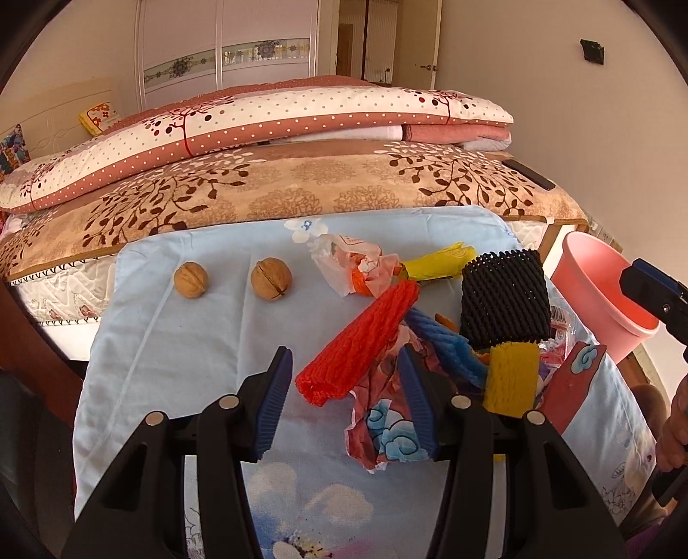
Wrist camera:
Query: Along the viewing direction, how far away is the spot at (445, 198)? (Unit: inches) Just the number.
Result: 16.0
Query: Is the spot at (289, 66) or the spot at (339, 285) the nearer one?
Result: spot at (339, 285)
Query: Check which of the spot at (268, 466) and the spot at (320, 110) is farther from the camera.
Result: spot at (320, 110)
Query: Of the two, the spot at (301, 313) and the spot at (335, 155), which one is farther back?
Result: spot at (335, 155)
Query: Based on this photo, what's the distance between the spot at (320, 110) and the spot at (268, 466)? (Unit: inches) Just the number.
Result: 23.0
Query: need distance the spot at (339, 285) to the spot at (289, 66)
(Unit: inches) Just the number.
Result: 98.3
